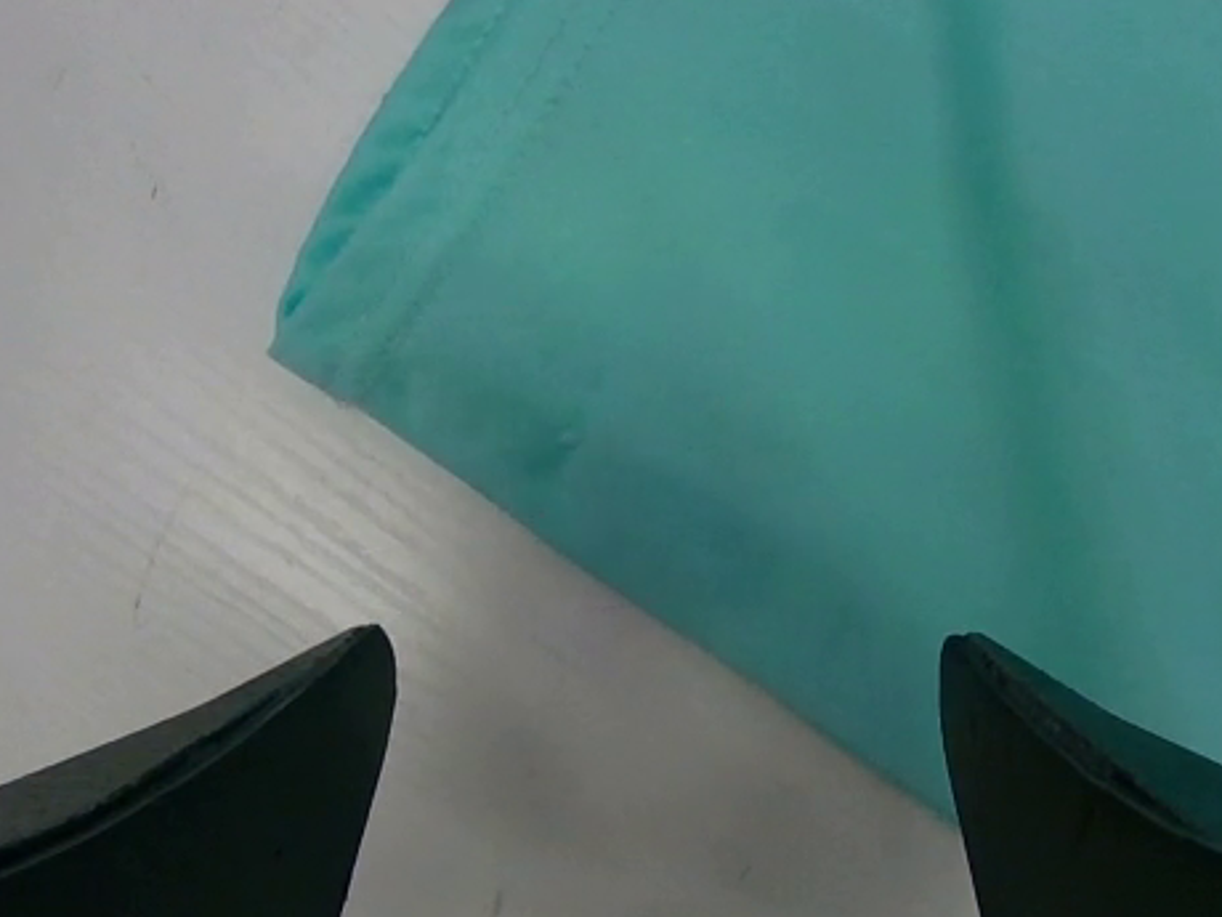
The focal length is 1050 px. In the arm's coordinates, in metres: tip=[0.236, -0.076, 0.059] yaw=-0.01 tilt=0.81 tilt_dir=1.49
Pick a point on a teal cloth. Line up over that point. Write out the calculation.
Teal cloth: at (1037, 264)
Going straight down, the gripper lands at: (662, 603)
Offset right in the image ~ 0.068 m
Offset up in the image ~ 0.063 m
Image right, in the arm's axes = (cos(yaw), sin(yaw)) = (cos(-0.01), sin(-0.01)) = (1.000, -0.010)
Image up, in the arm's axes = (-sin(yaw), cos(yaw)) = (0.010, 1.000)
Move = offset right * image right + offset up * image up = 0.068 * (1.000, -0.010) + 0.063 * (0.010, 1.000) = (0.069, 0.062) m
Target = tip + move = (0.236, -0.076) + (0.069, 0.062) = (0.305, -0.014) m
Distance to move = sqrt(0.069**2 + 0.062**2) = 0.093 m
Lined up to begin with (within 0.02 m)? 0.093 >= 0.02, so no
